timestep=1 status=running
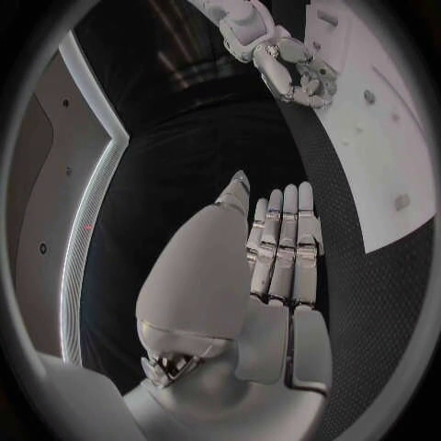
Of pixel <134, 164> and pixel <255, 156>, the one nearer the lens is pixel <255, 156>.
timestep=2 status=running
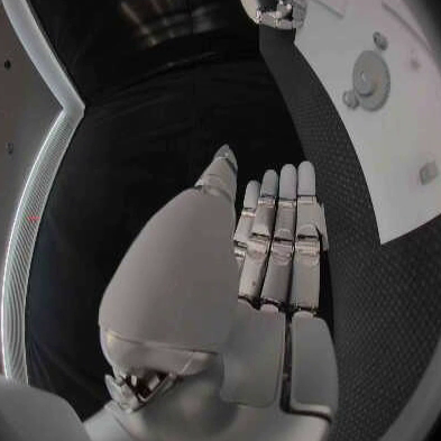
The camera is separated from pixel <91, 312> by 59.7 cm.
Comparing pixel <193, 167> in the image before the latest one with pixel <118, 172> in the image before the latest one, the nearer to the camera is pixel <193, 167> in the image before the latest one.
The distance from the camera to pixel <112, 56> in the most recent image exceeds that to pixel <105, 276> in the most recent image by 26.2 cm.
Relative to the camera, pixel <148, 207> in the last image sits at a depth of 74.8 cm.
